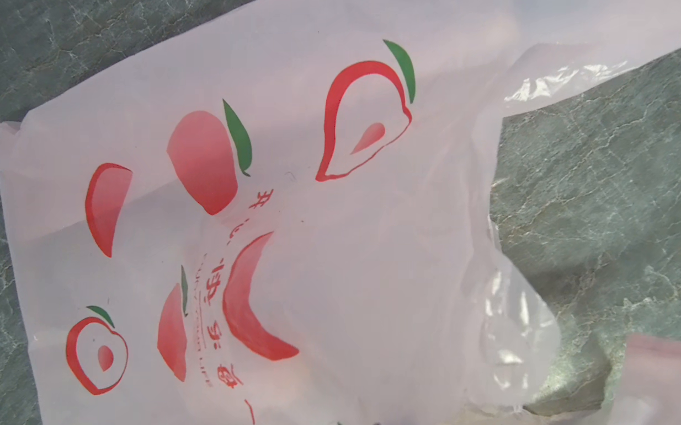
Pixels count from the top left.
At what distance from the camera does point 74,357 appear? 0.312 m
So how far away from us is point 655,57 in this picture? 0.227 m
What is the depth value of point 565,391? 0.231 m
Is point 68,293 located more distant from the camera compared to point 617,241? yes
